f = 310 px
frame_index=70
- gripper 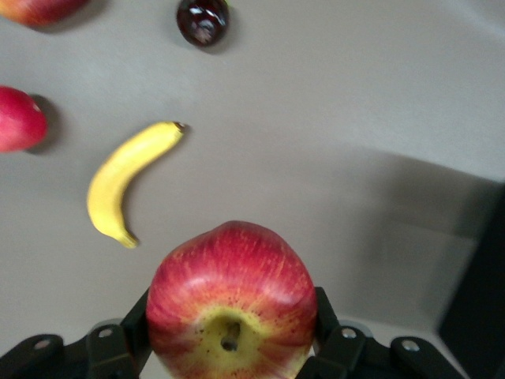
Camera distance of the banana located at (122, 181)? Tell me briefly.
15.6 inches, roughly.
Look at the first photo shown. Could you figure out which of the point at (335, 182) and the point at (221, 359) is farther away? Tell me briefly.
The point at (335, 182).
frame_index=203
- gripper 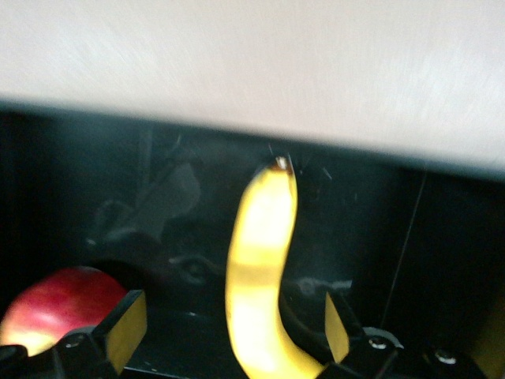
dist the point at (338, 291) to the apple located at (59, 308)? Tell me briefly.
Estimated: 7.5 inches.
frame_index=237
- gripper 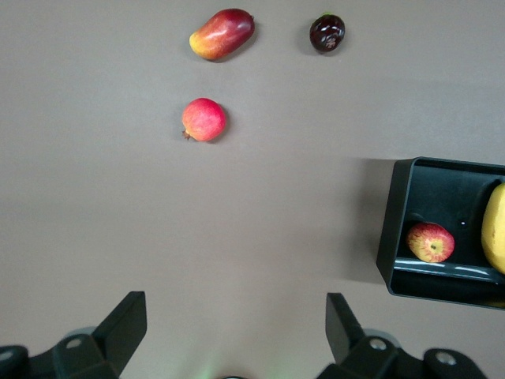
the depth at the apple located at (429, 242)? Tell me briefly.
Around 21.4 inches.
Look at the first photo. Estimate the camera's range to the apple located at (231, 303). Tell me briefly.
Estimated at 4.3 inches.
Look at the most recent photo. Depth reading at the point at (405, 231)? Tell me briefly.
Around 24.0 inches.
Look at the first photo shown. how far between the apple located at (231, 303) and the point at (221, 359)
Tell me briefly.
Looks like 0.9 inches.
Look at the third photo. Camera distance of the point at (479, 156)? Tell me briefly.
I'd estimate 22.7 inches.
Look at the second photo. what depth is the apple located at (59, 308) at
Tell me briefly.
Depth: 7.4 inches.
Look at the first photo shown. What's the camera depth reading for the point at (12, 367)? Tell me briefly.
The camera is 3.6 inches from the point at (12, 367).
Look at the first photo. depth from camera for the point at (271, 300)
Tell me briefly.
4.3 inches or so.
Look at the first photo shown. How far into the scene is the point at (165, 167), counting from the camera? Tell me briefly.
Somewhere near 16.7 inches.
